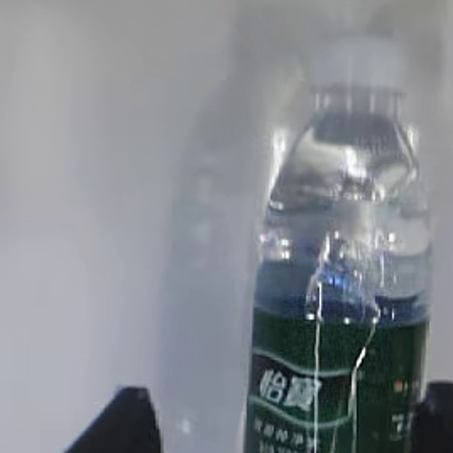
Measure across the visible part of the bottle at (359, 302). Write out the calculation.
Real size ≈ 5.7 cm
Edge pixels: (256, 294), (428, 308)
Apparent size = √((428 - 256)² + (308 - 294)²) = 173 px
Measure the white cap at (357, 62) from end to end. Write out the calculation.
Real size ≈ 3.0 cm
Edge pixels: (312, 60), (403, 64)
Apparent size = √((403 - 312)² + (64 - 60)²) = 91 px
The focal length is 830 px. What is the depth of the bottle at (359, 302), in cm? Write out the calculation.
Distance = focal length × real size / apparent size = 830 × 5.7 / 173 = 27.3 cm
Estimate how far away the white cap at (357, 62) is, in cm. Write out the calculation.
Distance = focal length × real size / apparent size = 830 × 3.0 / 91 = 27.4 cm
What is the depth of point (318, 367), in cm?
26.1
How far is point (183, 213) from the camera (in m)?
0.318
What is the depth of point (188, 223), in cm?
31.9
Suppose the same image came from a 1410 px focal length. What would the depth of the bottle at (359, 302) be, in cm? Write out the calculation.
Distance = focal length × real size / apparent size = 1410 × 5.7 / 173 = 46.5 cm
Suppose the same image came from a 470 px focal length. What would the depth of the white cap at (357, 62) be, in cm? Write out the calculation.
Distance = focal length × real size / apparent size = 470 × 3.0 / 91 = 15.5 cm
